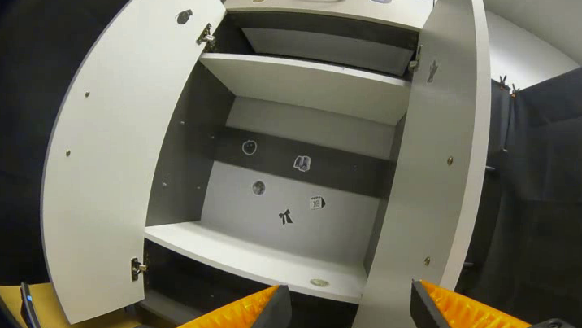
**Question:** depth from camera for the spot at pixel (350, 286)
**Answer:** around 46.3 centimeters

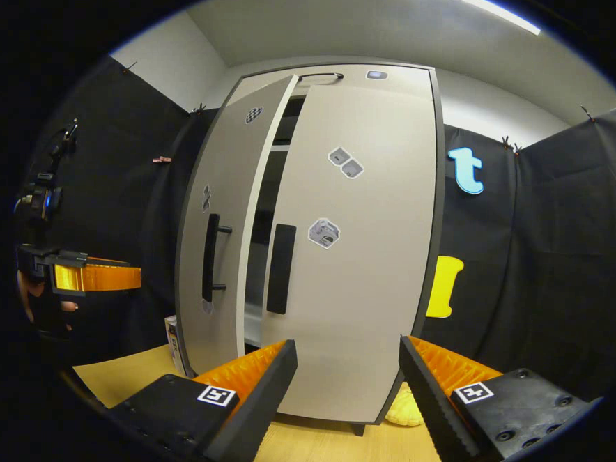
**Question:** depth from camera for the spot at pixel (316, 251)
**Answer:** around 35.0 centimeters

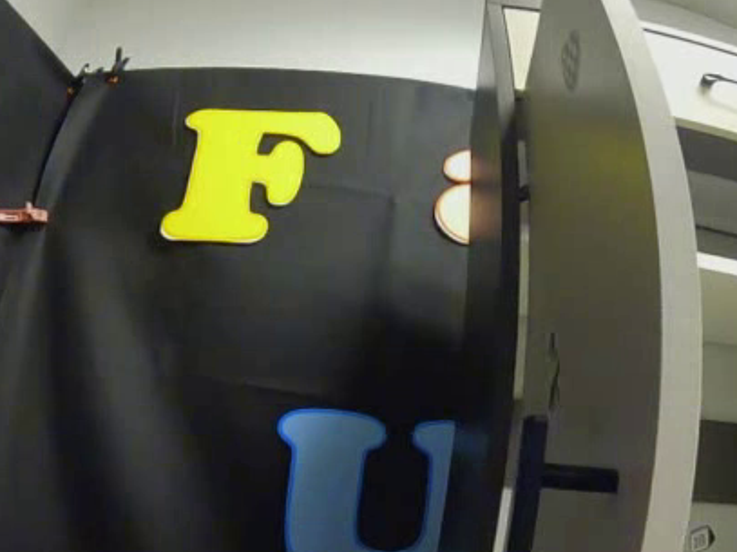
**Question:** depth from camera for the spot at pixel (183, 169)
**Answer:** around 102.2 centimeters

